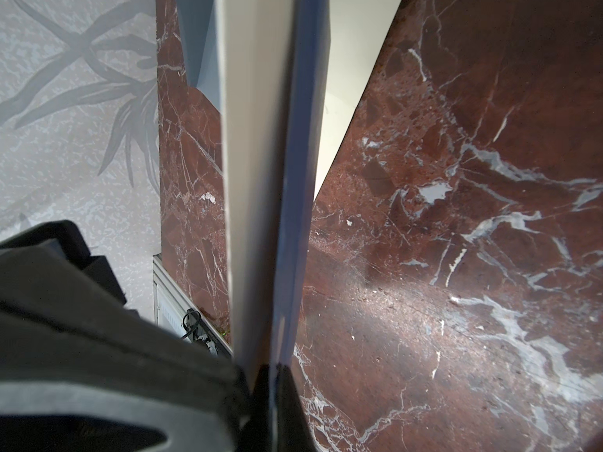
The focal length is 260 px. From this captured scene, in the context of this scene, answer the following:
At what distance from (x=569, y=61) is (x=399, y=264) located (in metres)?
0.154

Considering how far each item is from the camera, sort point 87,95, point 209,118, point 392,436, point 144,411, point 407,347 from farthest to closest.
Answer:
point 87,95 > point 209,118 > point 392,436 > point 407,347 > point 144,411

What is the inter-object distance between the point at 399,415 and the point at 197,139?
0.444 meters

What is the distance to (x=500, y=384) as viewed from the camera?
0.684 ft

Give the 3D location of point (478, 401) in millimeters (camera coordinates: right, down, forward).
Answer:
(134, 126, 219)

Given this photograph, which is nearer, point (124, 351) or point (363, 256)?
point (124, 351)

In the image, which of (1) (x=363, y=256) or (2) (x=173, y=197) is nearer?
(1) (x=363, y=256)

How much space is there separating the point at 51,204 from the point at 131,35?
1.170 ft

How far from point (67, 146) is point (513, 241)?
681 millimetres

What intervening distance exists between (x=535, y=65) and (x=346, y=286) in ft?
0.674

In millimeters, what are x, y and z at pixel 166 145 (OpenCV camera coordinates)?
(-283, -157, 519)

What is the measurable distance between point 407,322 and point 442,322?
0.028m

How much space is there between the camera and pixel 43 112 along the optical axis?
429 mm

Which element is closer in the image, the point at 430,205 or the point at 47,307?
the point at 47,307

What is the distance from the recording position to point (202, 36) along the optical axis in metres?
0.365

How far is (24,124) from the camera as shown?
41.5 centimetres

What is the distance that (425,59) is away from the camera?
0.206 m

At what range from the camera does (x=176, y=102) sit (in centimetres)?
46.4

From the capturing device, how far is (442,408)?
0.779 feet

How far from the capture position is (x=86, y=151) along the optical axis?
0.495 meters

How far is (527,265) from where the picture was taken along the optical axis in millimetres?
189

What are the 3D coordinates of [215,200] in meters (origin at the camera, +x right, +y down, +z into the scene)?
(-0.145, -0.040, 0.425)

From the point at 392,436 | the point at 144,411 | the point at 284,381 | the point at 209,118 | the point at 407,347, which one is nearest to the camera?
the point at 144,411
